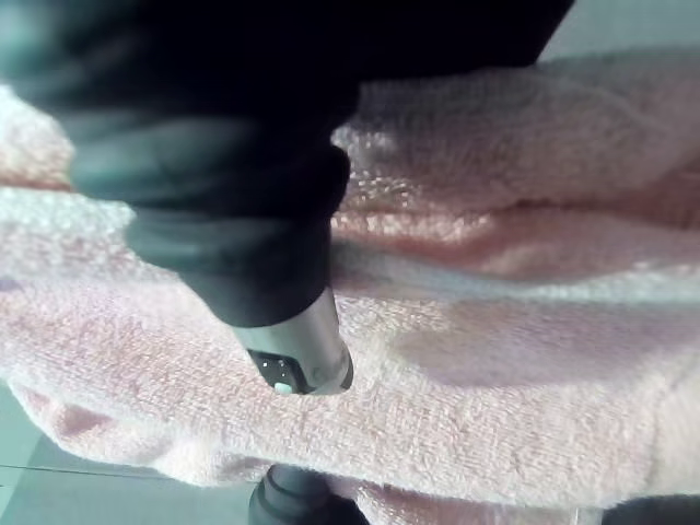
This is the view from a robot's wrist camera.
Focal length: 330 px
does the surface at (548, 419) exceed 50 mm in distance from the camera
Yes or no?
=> Yes.
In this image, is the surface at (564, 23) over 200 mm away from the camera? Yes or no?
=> No.
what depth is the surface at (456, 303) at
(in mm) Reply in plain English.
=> The camera is separated from the surface at (456, 303) by 104 mm.
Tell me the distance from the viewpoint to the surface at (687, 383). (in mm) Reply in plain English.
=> The image puts the surface at (687, 383) at a depth of 101 mm.
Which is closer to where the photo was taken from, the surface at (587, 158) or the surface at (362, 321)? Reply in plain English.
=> Of the surface at (587, 158) and the surface at (362, 321), the one in front from the camera's view is the surface at (587, 158).
